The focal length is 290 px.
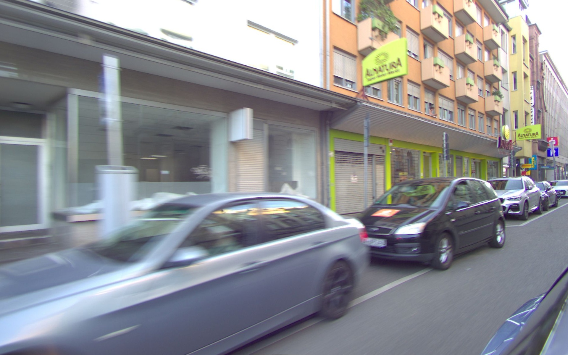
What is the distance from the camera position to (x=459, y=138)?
17.1 meters

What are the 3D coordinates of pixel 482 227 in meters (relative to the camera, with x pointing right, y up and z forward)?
(4.14, -1.05, 6.01)

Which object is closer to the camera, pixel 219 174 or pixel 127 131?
pixel 219 174

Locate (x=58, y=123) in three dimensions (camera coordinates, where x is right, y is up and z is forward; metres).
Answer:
(-5.32, 1.17, 7.06)

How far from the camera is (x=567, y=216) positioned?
11.1m

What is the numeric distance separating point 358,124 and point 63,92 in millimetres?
9249

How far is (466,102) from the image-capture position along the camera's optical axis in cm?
2070

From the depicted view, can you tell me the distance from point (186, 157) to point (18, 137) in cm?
1165

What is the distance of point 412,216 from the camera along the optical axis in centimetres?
503

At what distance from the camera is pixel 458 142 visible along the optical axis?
17.8 m

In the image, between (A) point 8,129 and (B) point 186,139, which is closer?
(A) point 8,129

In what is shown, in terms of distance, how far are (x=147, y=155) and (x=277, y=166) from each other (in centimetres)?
1239

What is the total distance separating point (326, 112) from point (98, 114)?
7422 mm

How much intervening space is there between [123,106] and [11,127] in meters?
3.04

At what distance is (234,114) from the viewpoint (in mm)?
8172

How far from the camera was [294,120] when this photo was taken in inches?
395

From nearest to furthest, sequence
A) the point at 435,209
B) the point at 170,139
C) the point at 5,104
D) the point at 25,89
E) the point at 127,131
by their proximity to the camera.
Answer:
the point at 435,209
the point at 25,89
the point at 5,104
the point at 127,131
the point at 170,139

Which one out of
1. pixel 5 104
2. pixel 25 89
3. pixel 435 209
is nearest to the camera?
pixel 435 209

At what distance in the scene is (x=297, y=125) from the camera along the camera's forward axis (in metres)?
10.1

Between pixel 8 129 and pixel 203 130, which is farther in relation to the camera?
pixel 203 130

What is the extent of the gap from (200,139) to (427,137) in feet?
37.2

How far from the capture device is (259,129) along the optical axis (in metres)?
9.09

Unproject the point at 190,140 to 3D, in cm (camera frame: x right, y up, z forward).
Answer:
(-404, 145, 1319)
